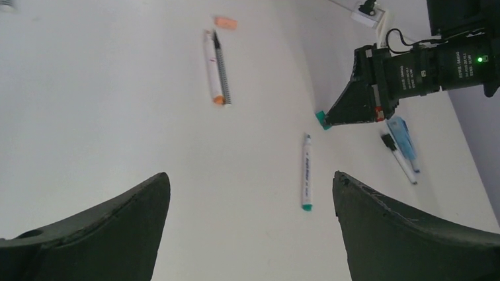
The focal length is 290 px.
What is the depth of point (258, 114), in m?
0.39
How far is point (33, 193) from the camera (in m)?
0.23
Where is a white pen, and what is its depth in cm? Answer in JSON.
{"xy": [385, 137], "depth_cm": 51.0}
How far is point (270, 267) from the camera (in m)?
0.32
